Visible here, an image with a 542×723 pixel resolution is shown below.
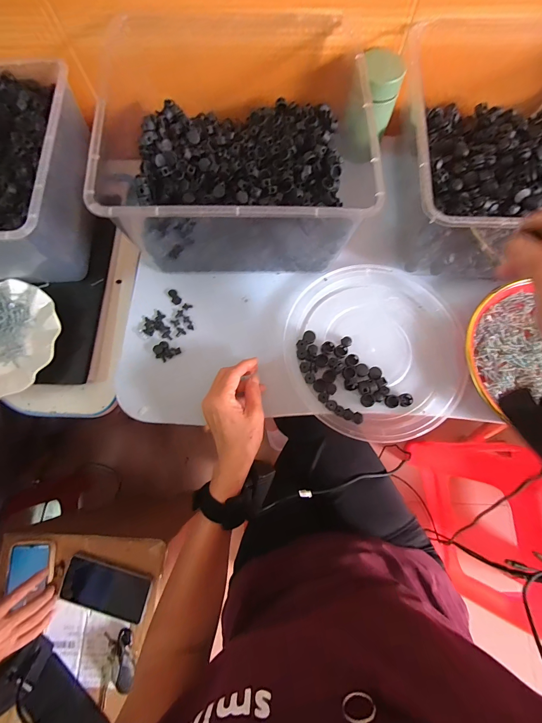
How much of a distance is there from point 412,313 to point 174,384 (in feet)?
1.118

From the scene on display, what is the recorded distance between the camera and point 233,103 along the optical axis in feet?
1.550

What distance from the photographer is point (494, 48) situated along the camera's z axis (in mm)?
406

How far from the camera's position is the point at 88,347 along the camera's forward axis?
1.531ft

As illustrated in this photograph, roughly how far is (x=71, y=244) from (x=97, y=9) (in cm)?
28.0

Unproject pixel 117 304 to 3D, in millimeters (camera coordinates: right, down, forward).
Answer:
(-254, -95, 505)

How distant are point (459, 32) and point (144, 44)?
404mm

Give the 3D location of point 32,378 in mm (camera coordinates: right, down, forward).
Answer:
(-341, 25, 436)

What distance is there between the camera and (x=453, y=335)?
0.410 metres

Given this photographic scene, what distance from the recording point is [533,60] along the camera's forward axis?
418mm

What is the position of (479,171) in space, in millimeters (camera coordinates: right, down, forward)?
(271, -247, 396)

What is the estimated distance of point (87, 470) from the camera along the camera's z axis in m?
0.960

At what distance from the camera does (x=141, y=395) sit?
0.389 meters

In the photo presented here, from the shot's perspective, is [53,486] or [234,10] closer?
[234,10]

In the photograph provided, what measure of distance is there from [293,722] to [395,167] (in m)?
0.615

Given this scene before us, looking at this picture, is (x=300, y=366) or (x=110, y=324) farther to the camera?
(x=110, y=324)

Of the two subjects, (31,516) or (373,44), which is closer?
(373,44)

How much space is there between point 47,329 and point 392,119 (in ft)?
2.044

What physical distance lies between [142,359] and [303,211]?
266mm

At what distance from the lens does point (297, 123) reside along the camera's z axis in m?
0.436

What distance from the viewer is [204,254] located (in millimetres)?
430
